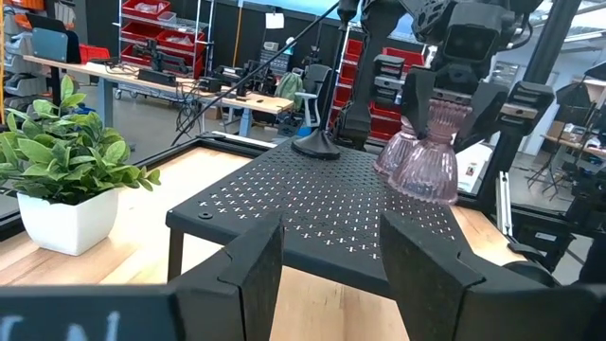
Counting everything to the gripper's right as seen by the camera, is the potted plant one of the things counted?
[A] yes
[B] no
[B]
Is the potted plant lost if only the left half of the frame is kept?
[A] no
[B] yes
[A]
